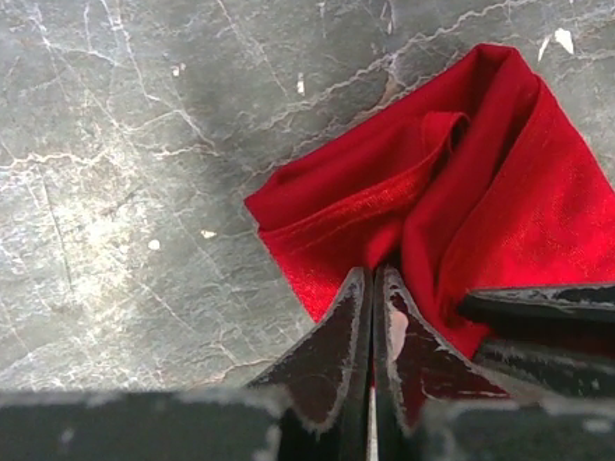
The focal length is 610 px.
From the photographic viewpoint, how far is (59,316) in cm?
16.4

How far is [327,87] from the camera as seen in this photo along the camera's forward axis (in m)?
0.156

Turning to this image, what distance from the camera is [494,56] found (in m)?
0.152

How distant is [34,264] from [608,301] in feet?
0.441

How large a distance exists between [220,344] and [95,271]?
38mm

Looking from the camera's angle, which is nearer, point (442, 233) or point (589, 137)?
point (442, 233)

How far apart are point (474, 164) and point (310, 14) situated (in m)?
0.055

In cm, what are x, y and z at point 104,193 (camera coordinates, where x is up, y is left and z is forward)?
(0.9, 5.0, 15.7)

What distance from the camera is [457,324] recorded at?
0.137 meters

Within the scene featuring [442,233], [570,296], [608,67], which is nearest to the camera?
[570,296]

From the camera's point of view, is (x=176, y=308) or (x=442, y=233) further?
(x=176, y=308)

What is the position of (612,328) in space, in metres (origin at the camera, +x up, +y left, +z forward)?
(-0.018, -0.056, 0.105)

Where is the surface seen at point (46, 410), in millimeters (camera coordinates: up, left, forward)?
(-10, 14, 36)

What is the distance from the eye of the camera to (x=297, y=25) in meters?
0.151

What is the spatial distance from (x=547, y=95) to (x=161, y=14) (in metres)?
0.098

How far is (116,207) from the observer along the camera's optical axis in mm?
158

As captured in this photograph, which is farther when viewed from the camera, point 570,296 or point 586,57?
point 586,57

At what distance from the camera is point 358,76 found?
15.6 cm

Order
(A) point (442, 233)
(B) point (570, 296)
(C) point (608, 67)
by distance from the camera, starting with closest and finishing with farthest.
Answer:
1. (B) point (570, 296)
2. (A) point (442, 233)
3. (C) point (608, 67)

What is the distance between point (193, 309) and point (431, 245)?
0.068 m

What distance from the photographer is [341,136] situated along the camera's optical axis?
157 millimetres

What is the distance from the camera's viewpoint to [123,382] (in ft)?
0.563

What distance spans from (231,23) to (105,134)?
41 millimetres
